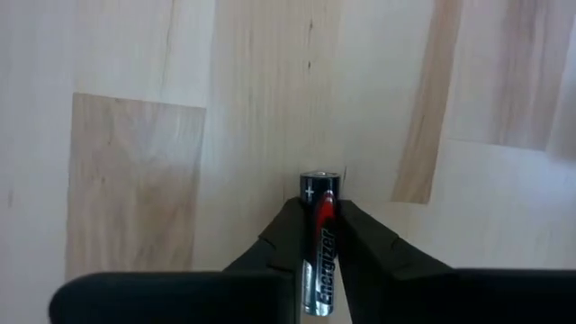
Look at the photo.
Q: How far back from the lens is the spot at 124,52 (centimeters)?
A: Maybe 9.5 centimeters.
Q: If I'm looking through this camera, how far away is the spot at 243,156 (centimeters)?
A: It's roughly 10.1 centimeters from the lens.
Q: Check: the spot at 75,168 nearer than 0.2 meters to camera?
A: Yep
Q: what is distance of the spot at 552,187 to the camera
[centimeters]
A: Maybe 10.6 centimeters.
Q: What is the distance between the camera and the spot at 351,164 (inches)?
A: 4.0 inches from the camera.
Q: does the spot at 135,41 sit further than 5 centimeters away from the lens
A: Yep
